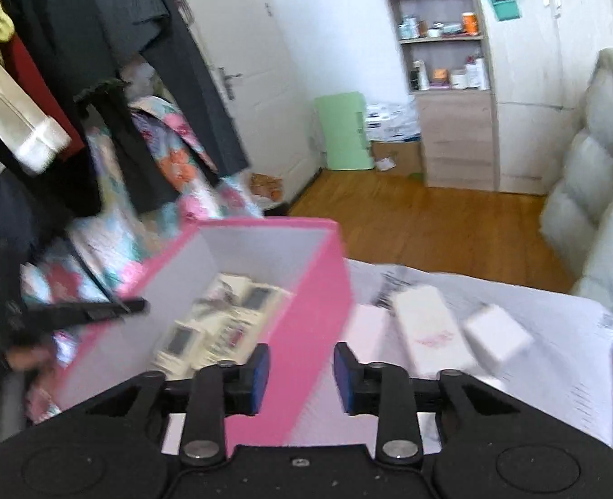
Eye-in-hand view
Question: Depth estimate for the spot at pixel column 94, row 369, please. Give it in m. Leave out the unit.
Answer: 0.289

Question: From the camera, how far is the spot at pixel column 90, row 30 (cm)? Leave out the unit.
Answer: 66.2

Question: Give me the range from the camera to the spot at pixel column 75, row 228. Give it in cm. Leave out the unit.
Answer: 78.6

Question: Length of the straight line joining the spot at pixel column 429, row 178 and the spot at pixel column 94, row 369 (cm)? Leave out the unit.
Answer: 208.2

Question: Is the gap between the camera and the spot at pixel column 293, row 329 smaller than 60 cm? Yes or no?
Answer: yes

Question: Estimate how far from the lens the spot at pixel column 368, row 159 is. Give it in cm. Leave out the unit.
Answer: 245.8

